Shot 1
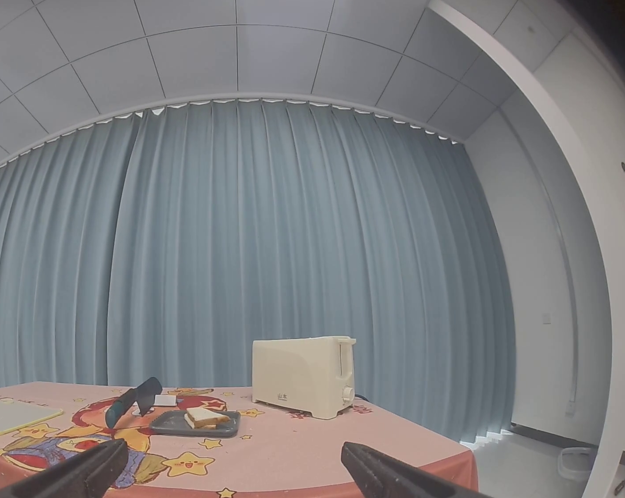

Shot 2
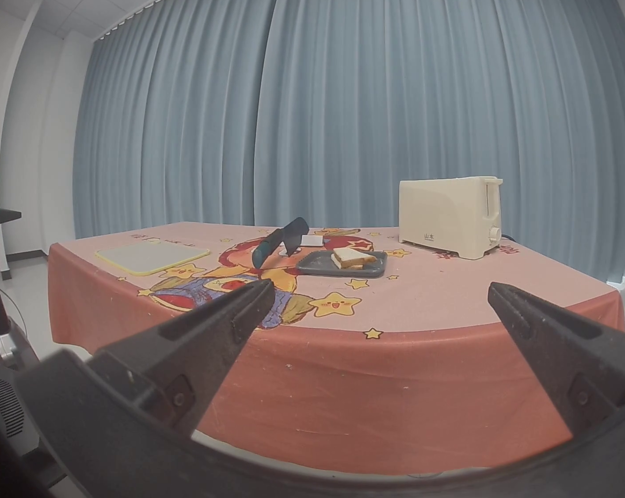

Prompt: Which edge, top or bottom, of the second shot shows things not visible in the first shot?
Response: bottom

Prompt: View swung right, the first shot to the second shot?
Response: no

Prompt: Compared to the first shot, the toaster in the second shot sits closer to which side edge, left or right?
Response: right

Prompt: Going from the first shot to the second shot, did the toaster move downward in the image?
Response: no

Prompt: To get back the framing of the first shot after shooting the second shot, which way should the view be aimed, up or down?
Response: up

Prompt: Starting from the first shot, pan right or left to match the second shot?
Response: left

